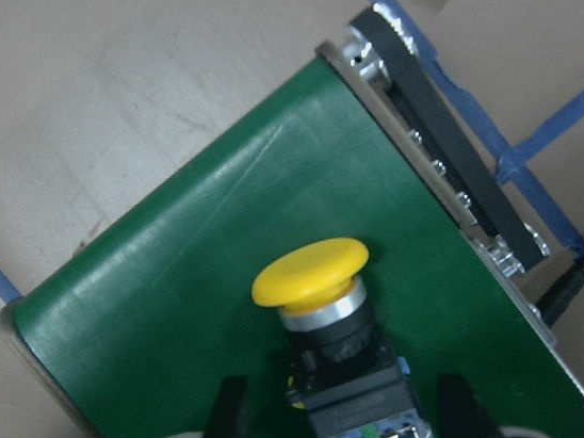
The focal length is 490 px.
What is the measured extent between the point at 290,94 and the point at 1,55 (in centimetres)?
16.9

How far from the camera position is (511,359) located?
0.171m

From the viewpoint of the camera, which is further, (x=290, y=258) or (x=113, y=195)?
(x=113, y=195)

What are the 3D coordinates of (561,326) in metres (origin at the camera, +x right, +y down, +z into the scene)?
(0.135, 0.054, 0.245)

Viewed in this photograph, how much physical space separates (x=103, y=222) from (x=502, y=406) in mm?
200

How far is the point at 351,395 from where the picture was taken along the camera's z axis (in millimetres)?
155

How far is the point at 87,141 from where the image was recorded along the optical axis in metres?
0.251

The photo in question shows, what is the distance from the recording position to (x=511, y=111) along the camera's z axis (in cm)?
23.5

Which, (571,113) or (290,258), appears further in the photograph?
(571,113)

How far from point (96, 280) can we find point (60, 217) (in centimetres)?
9.6

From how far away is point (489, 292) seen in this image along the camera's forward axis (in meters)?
0.169

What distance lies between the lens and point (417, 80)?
173 millimetres

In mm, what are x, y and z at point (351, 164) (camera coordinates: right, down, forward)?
(20, -18, 167)

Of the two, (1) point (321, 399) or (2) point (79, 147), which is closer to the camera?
(1) point (321, 399)

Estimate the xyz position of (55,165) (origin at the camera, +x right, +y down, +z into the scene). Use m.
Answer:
(-0.119, -0.027, 0.253)

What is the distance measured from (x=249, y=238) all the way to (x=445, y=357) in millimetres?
81

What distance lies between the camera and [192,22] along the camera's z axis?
0.241 metres

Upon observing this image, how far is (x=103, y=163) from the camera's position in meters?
0.251

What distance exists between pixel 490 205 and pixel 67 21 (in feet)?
0.705

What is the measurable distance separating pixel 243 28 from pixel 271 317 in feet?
0.470

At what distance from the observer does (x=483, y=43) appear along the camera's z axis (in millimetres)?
232
